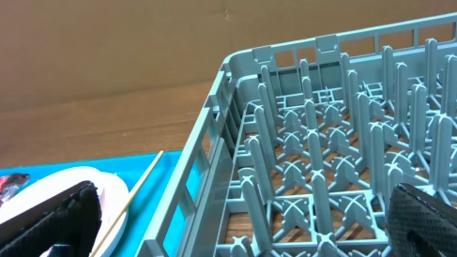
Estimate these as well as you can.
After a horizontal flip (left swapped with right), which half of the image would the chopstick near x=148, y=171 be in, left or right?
Right

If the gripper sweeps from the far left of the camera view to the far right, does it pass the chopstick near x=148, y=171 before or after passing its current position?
Before

